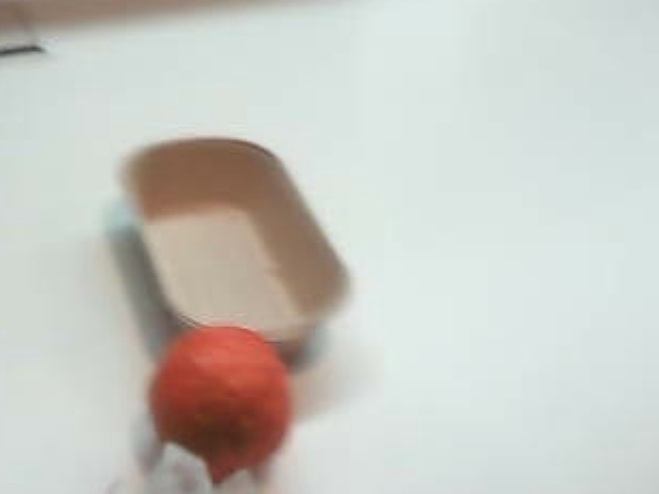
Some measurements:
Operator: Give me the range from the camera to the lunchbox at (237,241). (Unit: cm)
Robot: 65.1
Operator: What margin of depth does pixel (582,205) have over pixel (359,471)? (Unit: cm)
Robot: 22.7
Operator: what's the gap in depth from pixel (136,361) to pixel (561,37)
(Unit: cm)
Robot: 41.9
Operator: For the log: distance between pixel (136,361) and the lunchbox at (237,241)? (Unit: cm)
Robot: 12.6
